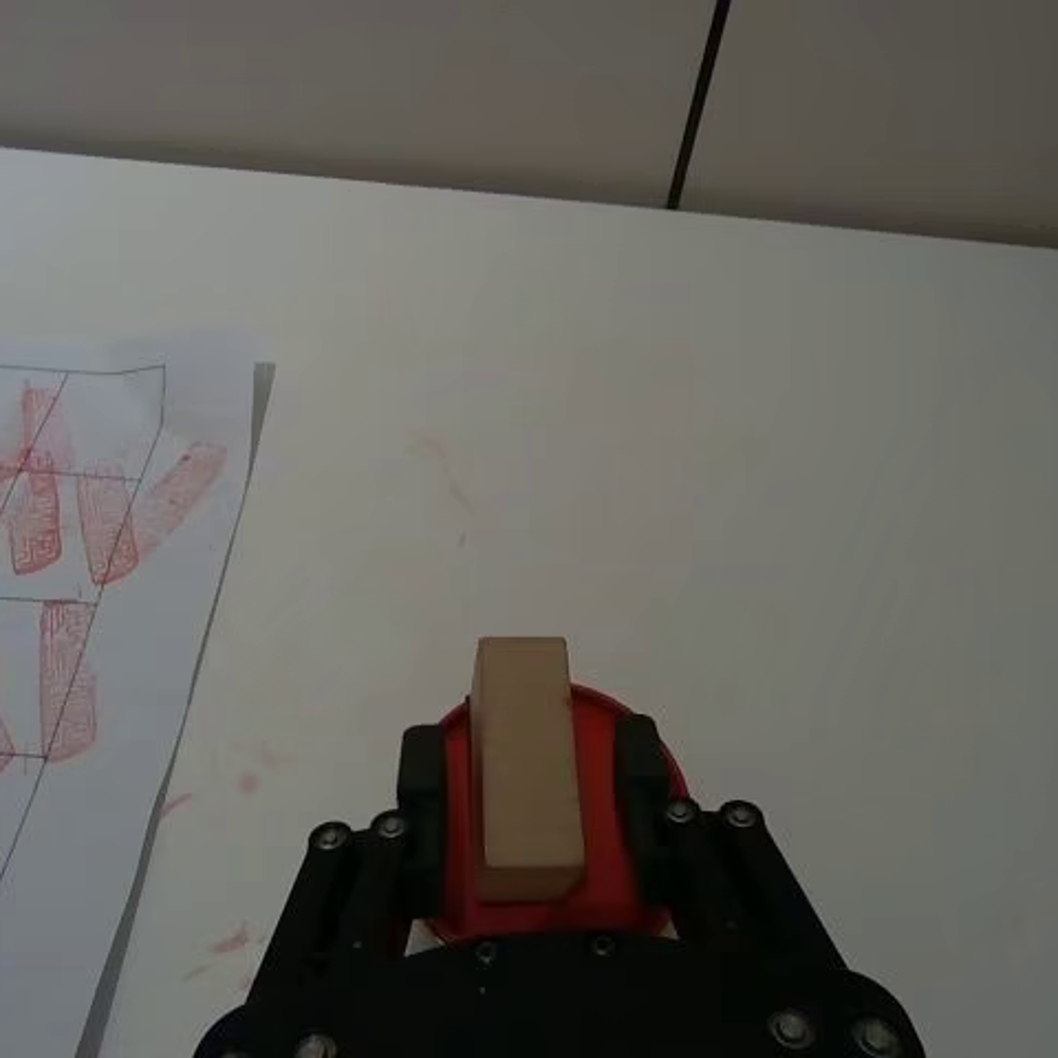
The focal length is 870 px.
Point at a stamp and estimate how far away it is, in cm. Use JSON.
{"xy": [65, 677], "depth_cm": 22.2}
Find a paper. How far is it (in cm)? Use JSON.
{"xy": [20, 523], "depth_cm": 24.1}
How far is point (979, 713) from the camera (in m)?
0.233
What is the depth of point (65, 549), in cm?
23.8
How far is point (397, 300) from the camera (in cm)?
28.8
